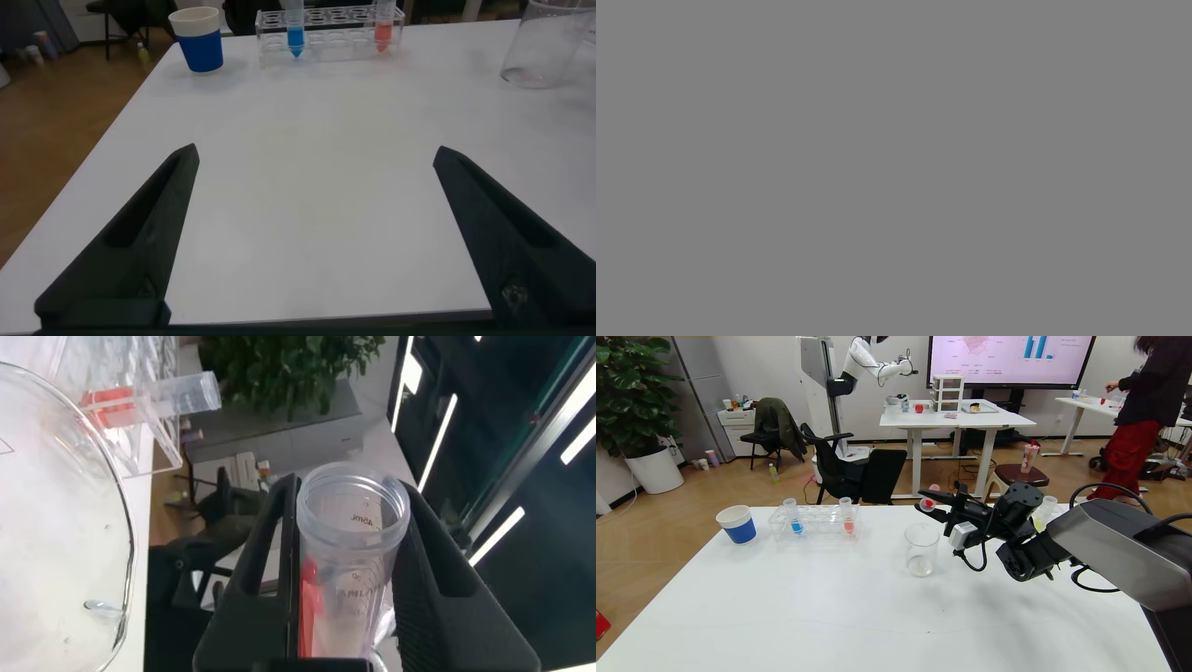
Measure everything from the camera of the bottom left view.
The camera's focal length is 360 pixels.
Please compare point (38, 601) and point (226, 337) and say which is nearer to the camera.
Point (38, 601)
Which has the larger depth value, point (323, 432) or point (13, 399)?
Point (323, 432)
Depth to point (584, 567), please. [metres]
3.25 metres
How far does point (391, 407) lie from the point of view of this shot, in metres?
4.40 metres
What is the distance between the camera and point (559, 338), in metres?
2.90 metres
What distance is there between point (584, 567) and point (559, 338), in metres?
2.11 metres
